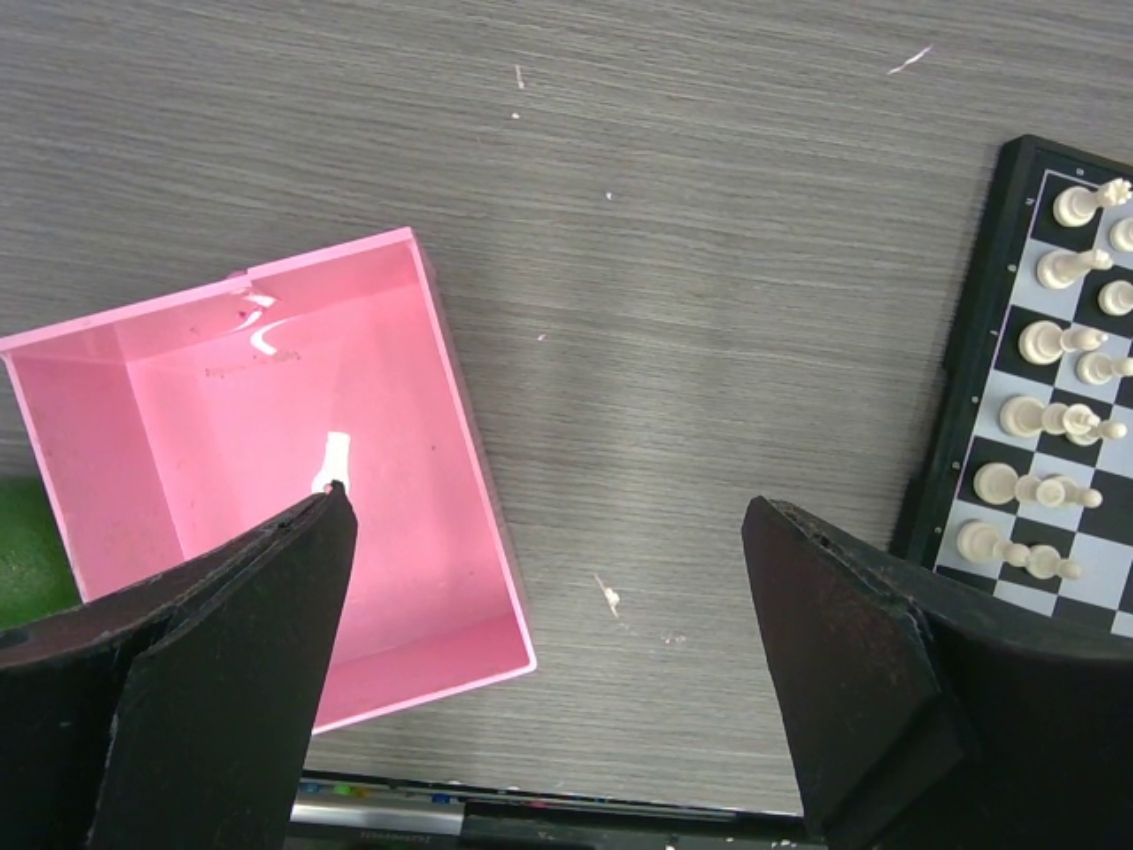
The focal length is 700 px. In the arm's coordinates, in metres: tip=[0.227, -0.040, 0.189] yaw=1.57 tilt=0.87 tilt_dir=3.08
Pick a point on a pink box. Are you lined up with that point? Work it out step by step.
Pink box: pixel (186, 415)
Spot straight below the gripper: (529, 465)
Error right in the picture ≈ -0.154 m
Error up in the picture ≈ 0.024 m
Picture right, in the arm's axes = (cos(yaw), sin(yaw)) = (cos(1.57), sin(1.57)) = (0.001, 1.000)
Picture up, in the arm's axes = (-sin(yaw), cos(yaw)) = (-1.000, 0.001)
Move = error right × picture right + error up × picture up = -0.154 × (0.001, 1.000) + 0.024 × (-1.000, 0.001) = (-0.024, -0.154) m
New position = tip + move = (0.227, -0.040) + (-0.024, -0.154) = (0.203, -0.194) m
Distance to move = √((-0.024)² + (-0.154)²) = 0.156 m
Lined up (within 0.02 m)? 0.156 ≥ 0.02, so no
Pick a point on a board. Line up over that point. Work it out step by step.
Board: pixel (1004, 296)
Spot straight below the gripper: (529, 465)
Error right in the picture ≈ 0.219 m
Error up in the picture ≈ 0.078 m
Picture right, in the arm's axes = (cos(yaw), sin(yaw)) = (cos(1.57), sin(1.57)) = (0.001, 1.000)
Picture up, in the arm's axes = (-sin(yaw), cos(yaw)) = (-1.000, 0.001)
Move = error right × picture right + error up × picture up = 0.219 × (0.001, 1.000) + 0.078 × (-1.000, 0.001) = (-0.078, 0.219) m
New position = tip + move = (0.227, -0.040) + (-0.078, 0.219) = (0.149, 0.179) m
Distance to move = √((-0.078)² + 0.219²) = 0.232 m
Already lined up (within 0.02 m)? 0.232 ≥ 0.02, so no
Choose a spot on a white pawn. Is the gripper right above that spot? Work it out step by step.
White pawn: pixel (1059, 270)
Spot straight below the gripper: (529, 465)
Error right in the picture ≈ 0.237 m
Error up in the picture ≈ 0.088 m
Picture right, in the arm's axes = (cos(yaw), sin(yaw)) = (cos(1.57), sin(1.57)) = (0.001, 1.000)
Picture up, in the arm's axes = (-sin(yaw), cos(yaw)) = (-1.000, 0.001)
Move = error right × picture right + error up × picture up = 0.237 × (0.001, 1.000) + 0.088 × (-1.000, 0.001) = (-0.088, 0.237) m
New position = tip + move = (0.227, -0.040) + (-0.088, 0.237) = (0.139, 0.197) m
Distance to move = √((-0.088)² + 0.237²) = 0.253 m
Lined up (within 0.02 m)? 0.253 ≥ 0.02, so no
